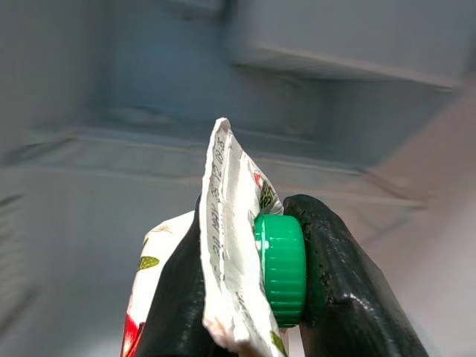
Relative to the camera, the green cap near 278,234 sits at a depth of 7.2 centimeters.
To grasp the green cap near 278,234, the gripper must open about 1.0 centimeters.
